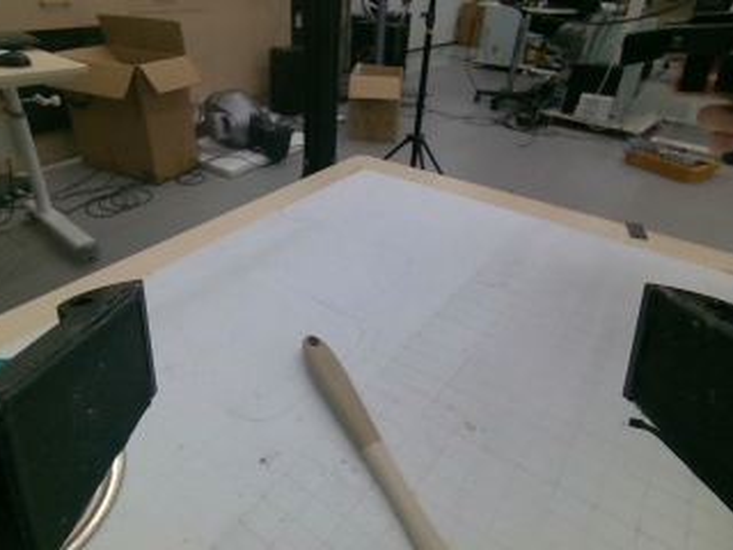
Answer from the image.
### How far from the camera would you say the point at (90, 186) is?
2.16 meters.

### So how far is the point at (404, 503) from the point at (163, 443)?
0.16 meters.

### Determine the distance from the point at (90, 186) to the point at (337, 63).
1.34 meters.

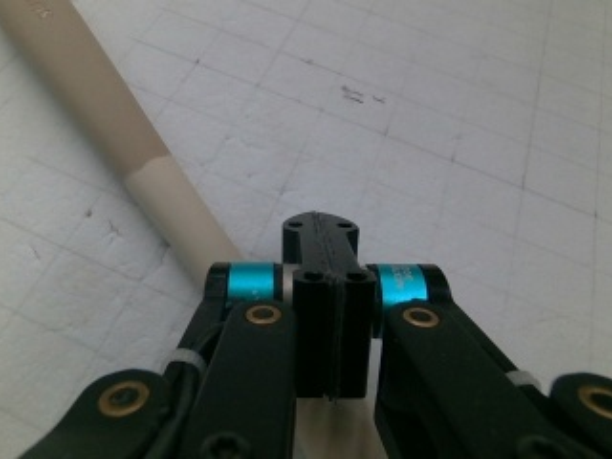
### How far from the camera would you say the point at (138, 88) is?
0.14 meters.

### So how far is the point at (144, 153) from the point at (276, 111)?
0.05 meters.

### Determine the distance from the point at (568, 201) to the point at (79, 108).
0.16 meters.

